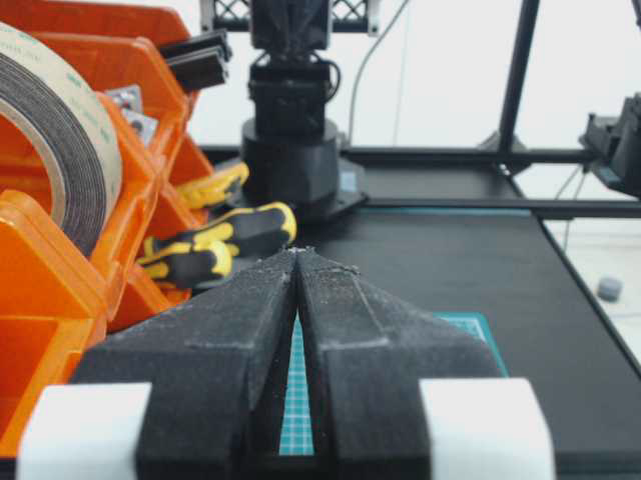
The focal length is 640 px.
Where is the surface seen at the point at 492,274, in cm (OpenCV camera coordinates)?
(19.5, 4.1, 67.7)

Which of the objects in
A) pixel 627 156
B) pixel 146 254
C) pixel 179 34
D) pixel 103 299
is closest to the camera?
pixel 103 299

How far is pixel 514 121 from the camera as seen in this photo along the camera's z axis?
0.93 metres

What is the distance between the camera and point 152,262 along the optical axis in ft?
1.24

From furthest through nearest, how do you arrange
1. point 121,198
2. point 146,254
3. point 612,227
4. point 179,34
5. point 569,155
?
point 612,227 → point 569,155 → point 179,34 → point 146,254 → point 121,198

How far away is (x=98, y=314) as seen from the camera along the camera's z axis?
21.2 cm

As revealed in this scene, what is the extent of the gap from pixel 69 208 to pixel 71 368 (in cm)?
7.4

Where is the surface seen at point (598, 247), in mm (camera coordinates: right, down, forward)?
(974, 39, 2136)

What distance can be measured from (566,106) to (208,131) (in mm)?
1092

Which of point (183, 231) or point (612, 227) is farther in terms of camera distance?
point (612, 227)

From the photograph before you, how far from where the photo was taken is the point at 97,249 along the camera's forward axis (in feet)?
0.80

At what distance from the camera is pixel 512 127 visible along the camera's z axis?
927mm

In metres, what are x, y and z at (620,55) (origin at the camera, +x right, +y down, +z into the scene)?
(0.929, -0.539, 1.888)

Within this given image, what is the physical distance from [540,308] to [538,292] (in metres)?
0.03

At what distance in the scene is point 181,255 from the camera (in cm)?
37.5

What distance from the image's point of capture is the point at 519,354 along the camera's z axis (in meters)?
0.57

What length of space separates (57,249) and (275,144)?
51.7 centimetres

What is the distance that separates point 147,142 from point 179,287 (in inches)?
3.55

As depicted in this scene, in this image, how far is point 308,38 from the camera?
629mm

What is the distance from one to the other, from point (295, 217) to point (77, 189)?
1.616ft

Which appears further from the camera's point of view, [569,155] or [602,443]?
[569,155]

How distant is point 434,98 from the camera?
1917 mm
